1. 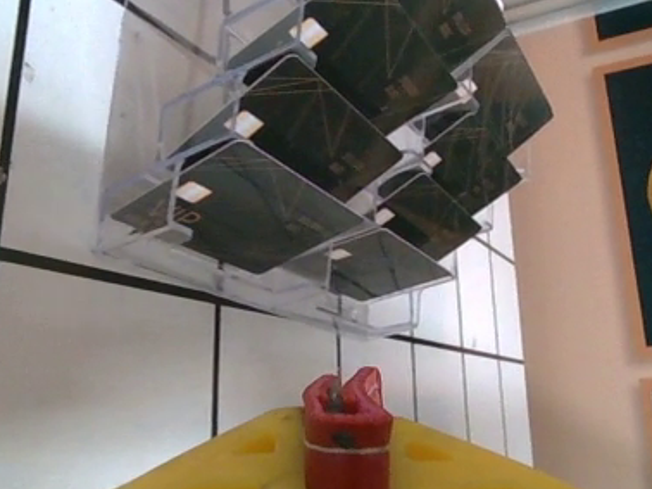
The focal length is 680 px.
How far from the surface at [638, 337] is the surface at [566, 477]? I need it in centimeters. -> 15.9 centimeters
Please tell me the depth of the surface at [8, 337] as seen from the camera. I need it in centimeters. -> 18.7 centimeters
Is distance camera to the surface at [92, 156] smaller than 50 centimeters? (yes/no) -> yes
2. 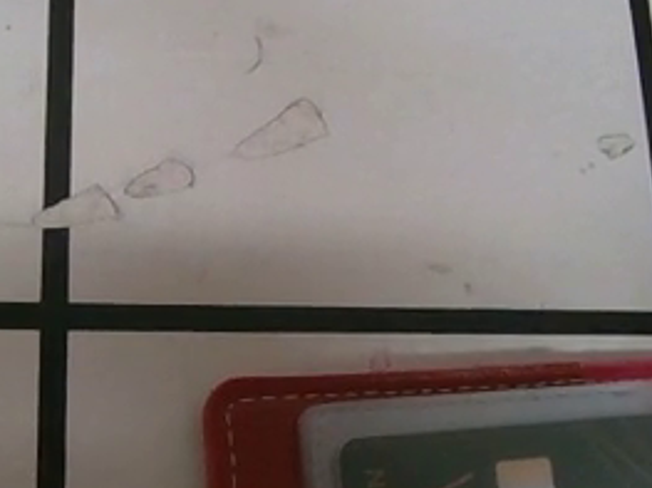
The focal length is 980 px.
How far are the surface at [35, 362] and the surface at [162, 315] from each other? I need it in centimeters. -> 1.9 centimeters
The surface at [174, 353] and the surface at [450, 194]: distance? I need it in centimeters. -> 5.1 centimeters
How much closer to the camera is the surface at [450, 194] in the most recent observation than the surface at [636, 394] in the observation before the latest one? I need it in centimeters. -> 52.9 centimeters
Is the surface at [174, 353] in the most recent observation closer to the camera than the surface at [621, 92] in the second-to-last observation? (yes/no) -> yes
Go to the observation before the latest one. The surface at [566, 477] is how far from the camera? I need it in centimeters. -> 69.9 centimeters
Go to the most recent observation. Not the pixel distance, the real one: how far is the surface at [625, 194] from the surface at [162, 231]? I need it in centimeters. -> 7.7 centimeters
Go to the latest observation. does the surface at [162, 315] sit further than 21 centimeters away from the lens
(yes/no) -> no
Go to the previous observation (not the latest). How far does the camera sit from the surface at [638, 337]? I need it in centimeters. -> 69.7 centimeters
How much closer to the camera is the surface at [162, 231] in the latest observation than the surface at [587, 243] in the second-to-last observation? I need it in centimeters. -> 59.5 centimeters
